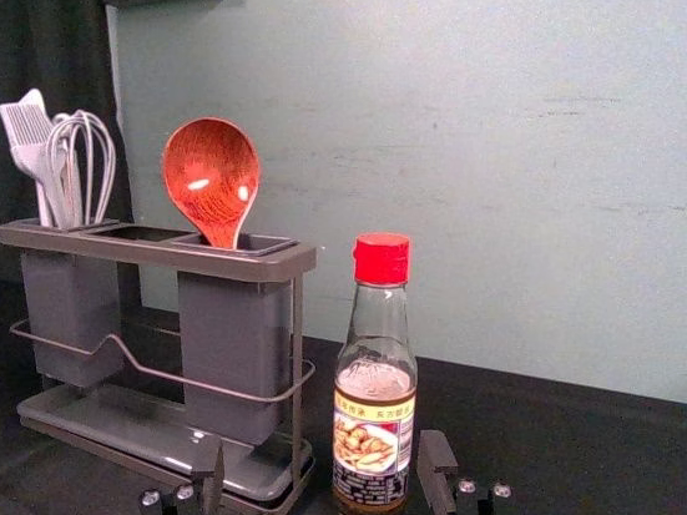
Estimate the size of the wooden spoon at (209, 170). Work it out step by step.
True size ≈ 6.8 cm
Opposite edges: (191, 221), (228, 122)
Size in the image = √((228 − 191)² + (221 − 122)²) = 106 px
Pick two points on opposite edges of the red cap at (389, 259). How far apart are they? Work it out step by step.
True size ≈ 2.7 cm
Opposite edges: (355, 259), (408, 259)
Size in the image = 408 − 355 = 53 px
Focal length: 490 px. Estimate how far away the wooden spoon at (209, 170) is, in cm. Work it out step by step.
Distance = focal length × true size ÷ size in the image = 490 × 6.8 ÷ 106 = 31.4 cm
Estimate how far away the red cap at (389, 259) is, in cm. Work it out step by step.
Distance = focal length × true size ÷ size in the image = 490 × 2.7 ÷ 53 = 25.0 cm
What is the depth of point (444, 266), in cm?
78.8
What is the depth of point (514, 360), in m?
0.777
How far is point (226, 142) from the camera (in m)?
0.319
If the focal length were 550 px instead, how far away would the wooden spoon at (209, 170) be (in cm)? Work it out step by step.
Distance = focal length × true size ÷ size in the image = 550 × 6.8 ÷ 106 = 35.3 cm
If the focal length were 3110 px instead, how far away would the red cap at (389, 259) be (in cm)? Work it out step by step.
Distance = focal length × true size ÷ size in the image = 3110 × 2.7 ÷ 53 = 158.4 cm
